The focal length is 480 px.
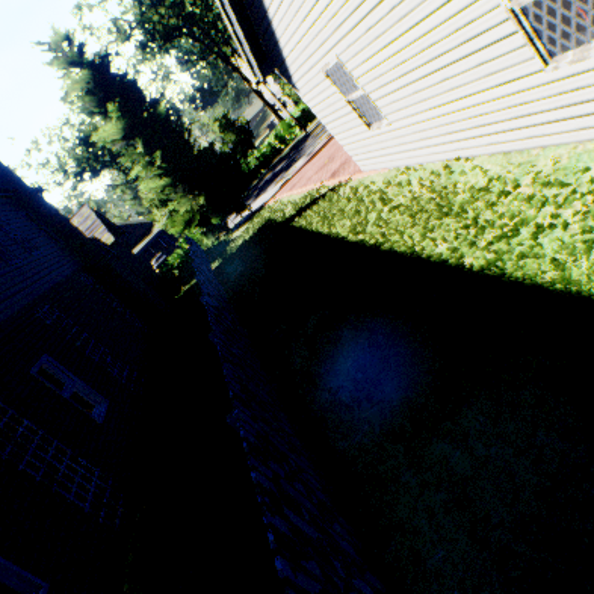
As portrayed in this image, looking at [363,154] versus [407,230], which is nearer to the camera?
[407,230]

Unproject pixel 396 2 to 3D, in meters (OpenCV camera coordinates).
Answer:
(1.28, -3.79, 6.34)

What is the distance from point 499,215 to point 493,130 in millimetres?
1833

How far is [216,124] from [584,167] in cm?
4233

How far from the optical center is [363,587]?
300 centimetres

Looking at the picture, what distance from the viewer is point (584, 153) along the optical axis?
5.58m

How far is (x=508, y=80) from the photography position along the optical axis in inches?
233

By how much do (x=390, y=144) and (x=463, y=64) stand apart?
357 centimetres

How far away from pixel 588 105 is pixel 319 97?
653 cm

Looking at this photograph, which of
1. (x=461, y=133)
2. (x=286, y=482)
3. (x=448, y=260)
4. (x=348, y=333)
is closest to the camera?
(x=286, y=482)

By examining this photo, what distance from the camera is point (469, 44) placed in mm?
5935

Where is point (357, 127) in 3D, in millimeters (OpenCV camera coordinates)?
(1297, -3624, 10489)

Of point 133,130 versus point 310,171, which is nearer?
point 310,171

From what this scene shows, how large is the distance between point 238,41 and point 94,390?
7941 mm

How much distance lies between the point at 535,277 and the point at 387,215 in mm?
4111

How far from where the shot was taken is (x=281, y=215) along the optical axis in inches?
682

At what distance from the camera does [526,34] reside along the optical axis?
5.19 m

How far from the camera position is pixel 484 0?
5.25 m

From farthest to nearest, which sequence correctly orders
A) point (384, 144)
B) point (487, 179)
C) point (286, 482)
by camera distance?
point (384, 144) → point (487, 179) → point (286, 482)

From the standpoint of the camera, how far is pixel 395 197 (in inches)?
357

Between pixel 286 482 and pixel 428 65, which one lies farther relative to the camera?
pixel 428 65

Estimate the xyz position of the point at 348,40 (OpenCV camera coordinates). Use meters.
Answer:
(0.83, -4.17, 7.97)

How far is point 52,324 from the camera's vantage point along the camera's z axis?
10879mm
